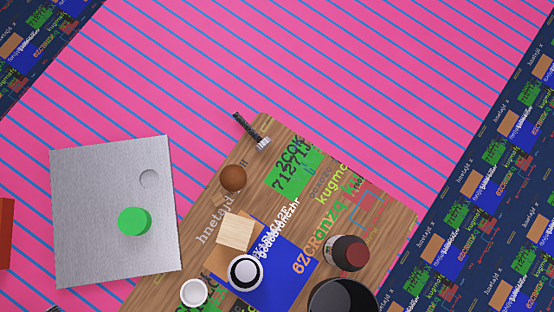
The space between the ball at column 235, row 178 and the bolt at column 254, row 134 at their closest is 3.7 centimetres.
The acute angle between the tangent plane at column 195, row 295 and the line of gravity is 90 deg.
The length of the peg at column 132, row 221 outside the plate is 2.9 centimetres.
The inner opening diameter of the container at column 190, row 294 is 3.4 centimetres.
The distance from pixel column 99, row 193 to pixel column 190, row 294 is 20.7 centimetres.
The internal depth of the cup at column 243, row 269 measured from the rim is 3.2 centimetres.
